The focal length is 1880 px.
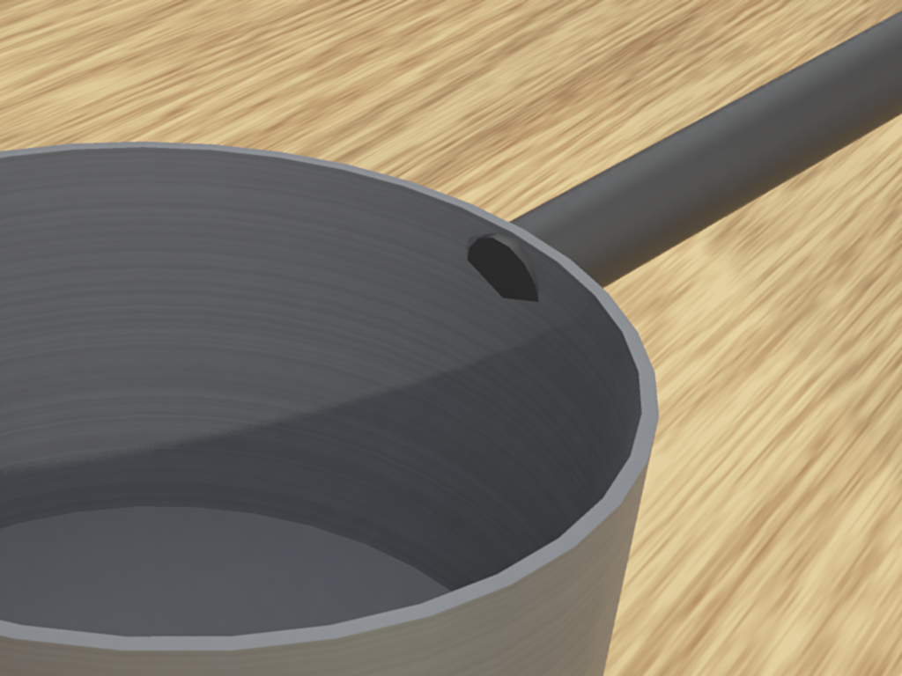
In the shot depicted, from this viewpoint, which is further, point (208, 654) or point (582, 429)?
point (582, 429)

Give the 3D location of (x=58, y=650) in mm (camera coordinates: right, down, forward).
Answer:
(-54, 43, 257)

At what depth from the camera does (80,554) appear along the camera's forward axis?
0.423 metres

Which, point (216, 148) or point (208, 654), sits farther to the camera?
point (216, 148)

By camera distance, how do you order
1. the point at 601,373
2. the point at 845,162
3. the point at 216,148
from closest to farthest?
the point at 601,373 → the point at 216,148 → the point at 845,162

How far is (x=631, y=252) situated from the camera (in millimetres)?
393

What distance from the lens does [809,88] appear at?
42.6 cm

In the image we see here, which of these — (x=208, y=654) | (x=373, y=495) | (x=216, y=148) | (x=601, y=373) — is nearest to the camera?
(x=208, y=654)

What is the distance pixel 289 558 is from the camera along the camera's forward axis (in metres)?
0.430

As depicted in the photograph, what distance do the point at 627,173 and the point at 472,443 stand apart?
6.7cm

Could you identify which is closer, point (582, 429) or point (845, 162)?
point (582, 429)

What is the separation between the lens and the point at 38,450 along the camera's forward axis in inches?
16.71

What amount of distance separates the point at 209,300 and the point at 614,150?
27.6 centimetres

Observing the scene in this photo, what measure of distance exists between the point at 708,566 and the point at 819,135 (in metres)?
0.106

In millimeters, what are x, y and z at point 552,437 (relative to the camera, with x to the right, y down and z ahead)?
(21, 20, 382)

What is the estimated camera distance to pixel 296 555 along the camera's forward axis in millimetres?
431

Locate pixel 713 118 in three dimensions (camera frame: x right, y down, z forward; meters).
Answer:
(0.058, -0.049, 0.416)

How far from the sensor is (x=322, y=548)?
43.4cm

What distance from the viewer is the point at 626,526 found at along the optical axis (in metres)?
0.311

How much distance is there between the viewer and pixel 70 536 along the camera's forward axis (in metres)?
0.429

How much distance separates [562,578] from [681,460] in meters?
0.205

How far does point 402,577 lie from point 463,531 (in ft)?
0.070

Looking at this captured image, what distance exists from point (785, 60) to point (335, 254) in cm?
39.8
